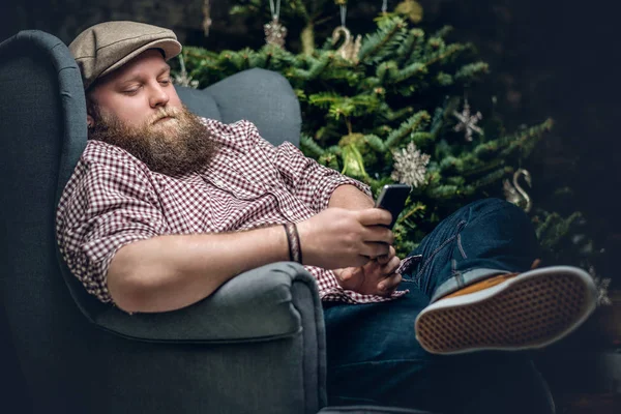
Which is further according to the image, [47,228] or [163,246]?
[47,228]

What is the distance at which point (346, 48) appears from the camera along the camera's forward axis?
221 centimetres

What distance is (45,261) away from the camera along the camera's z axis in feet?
3.77

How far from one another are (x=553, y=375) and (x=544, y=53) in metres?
1.82

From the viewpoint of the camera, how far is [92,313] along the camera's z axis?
112 cm

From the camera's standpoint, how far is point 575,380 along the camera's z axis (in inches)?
70.9

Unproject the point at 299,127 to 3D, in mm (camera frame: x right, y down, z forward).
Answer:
(-35, -256, 1892)

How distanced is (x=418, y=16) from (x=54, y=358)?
6.40 ft

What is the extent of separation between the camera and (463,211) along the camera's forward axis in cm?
137

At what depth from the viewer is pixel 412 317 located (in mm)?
1130

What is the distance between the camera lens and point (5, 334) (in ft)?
5.07

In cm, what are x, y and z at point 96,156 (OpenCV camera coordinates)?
(-42, -10, 116)

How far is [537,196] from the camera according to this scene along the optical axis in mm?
2535

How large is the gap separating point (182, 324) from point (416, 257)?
0.70 meters

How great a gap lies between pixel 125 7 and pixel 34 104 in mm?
1774

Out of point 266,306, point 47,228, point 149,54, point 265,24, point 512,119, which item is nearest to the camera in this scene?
point 266,306

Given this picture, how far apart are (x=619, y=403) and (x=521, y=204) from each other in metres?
0.87

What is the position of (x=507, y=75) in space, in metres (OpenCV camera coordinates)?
(1.02, -0.68, 3.03)

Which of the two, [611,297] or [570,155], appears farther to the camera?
[570,155]

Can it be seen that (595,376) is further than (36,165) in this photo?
Yes

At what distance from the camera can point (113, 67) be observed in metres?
1.39

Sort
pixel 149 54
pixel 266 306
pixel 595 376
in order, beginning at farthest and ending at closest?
pixel 595 376
pixel 149 54
pixel 266 306

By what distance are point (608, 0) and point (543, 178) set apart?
1116 mm
